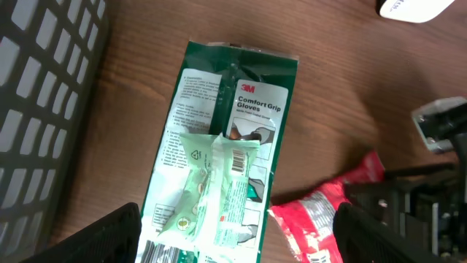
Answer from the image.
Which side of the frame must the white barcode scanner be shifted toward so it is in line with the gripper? Left.
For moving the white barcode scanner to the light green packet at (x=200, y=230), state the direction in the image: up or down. Down.
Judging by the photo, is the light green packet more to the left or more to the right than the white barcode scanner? Left.
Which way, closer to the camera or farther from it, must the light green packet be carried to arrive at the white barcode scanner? Farther.
